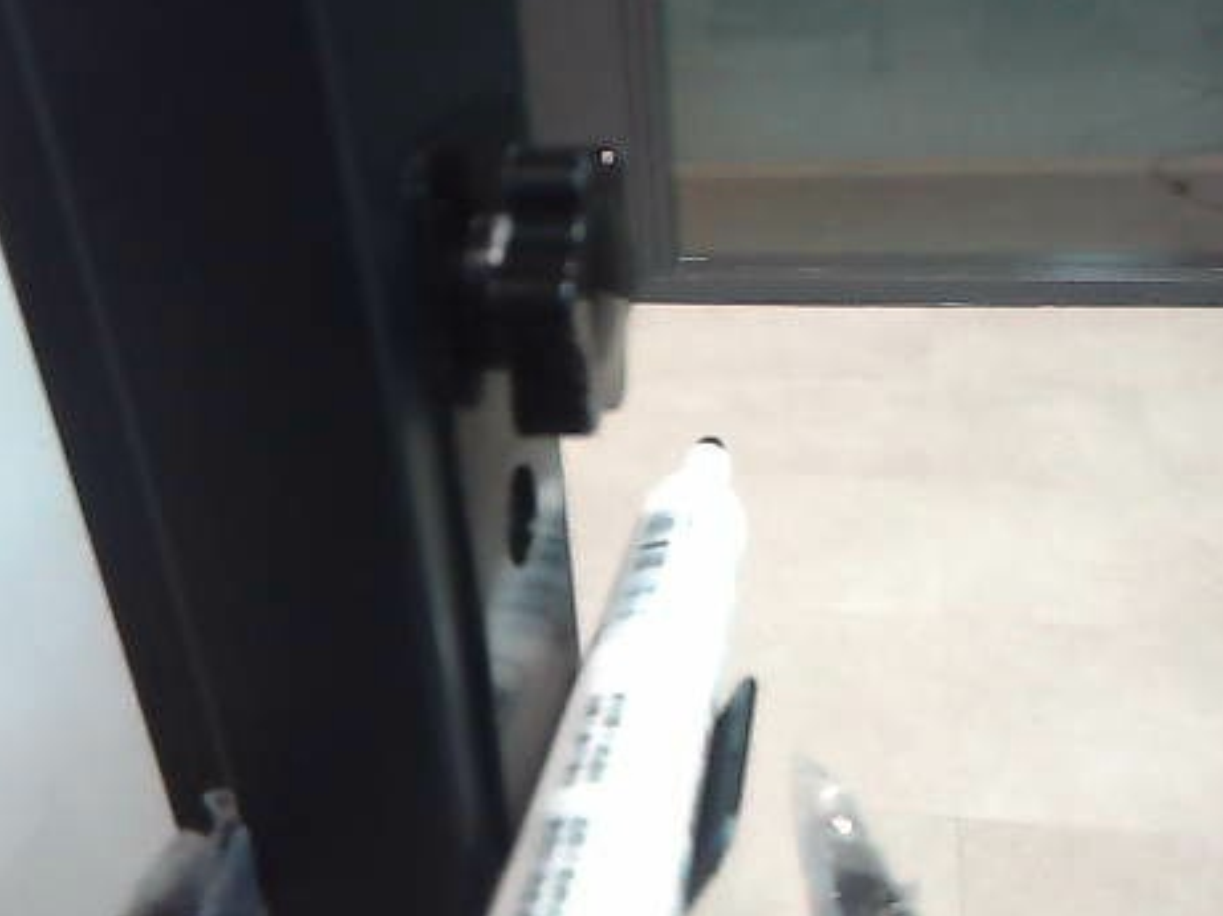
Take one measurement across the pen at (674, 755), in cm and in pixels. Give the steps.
Real size ≈ 2.0 cm
Edge pixels: (565, 714), (744, 781)
Apparent size = √((744 - 565)² + (781 - 714)²) = 191 px
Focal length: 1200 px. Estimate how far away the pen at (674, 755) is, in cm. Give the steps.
Distance = focal length · real size / apparent size = 1200 · 2.0 / 191 = 12.6 cm
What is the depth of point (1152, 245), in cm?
203.3
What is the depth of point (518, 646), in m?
0.112
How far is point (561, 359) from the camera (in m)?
0.092
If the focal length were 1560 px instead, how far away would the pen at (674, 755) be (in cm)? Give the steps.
Distance = focal length · real size / apparent size = 1560 · 2.0 / 191 = 16.3 cm
